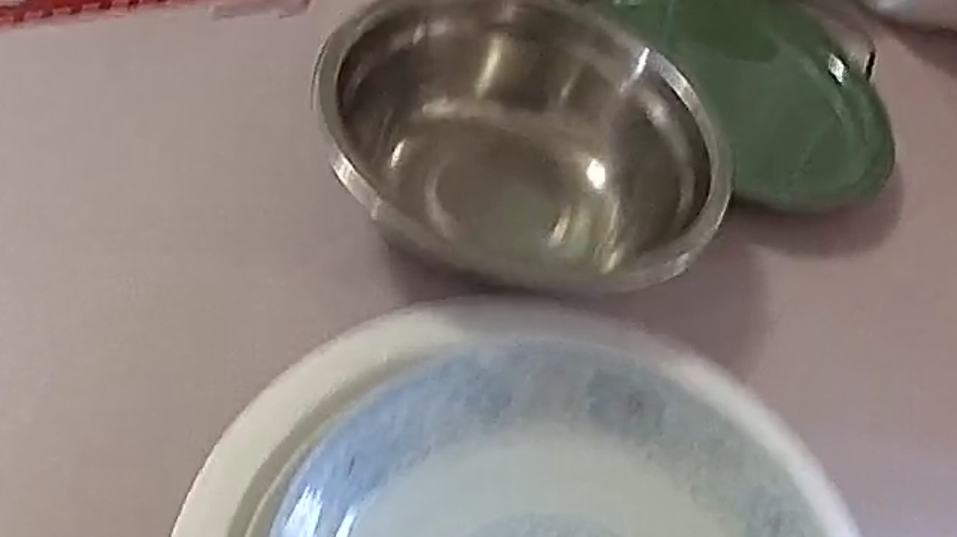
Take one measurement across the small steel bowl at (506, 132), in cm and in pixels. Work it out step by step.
Actual size ≈ 15.1 cm
Edge pixels: (320, 62), (721, 216)
Size in pixels = sqrt((721 - 320)^2 + (216 - 62)^2) = 430 px
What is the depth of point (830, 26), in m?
0.491
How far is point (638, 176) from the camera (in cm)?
35.4
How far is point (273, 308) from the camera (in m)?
0.314
